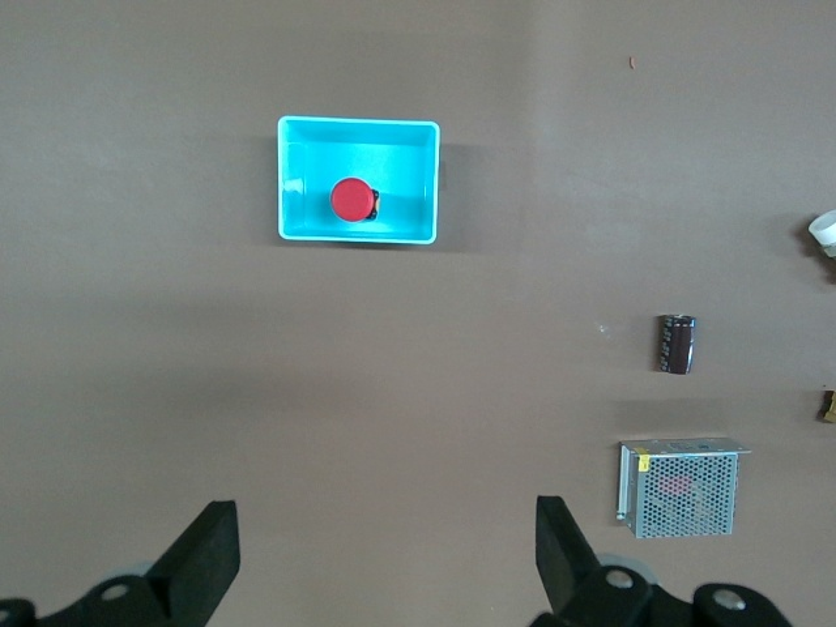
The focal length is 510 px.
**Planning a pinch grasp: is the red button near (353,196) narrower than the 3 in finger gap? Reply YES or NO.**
YES

